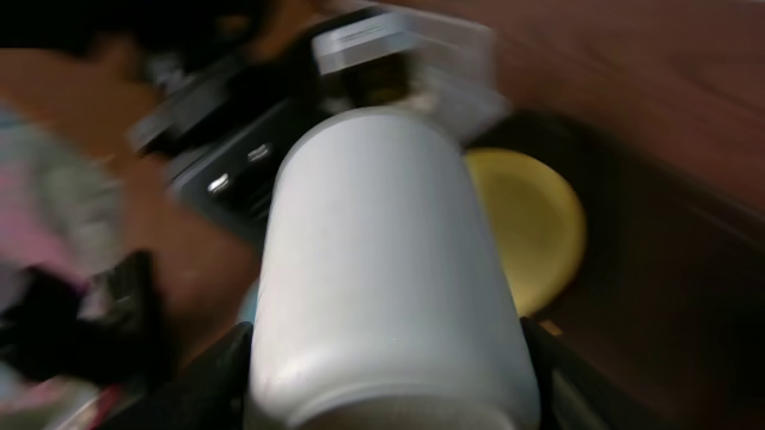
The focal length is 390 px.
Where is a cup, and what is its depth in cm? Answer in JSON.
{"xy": [389, 275], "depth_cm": 7.7}
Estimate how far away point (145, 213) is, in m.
0.69
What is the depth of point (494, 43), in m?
0.52
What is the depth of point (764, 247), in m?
0.26
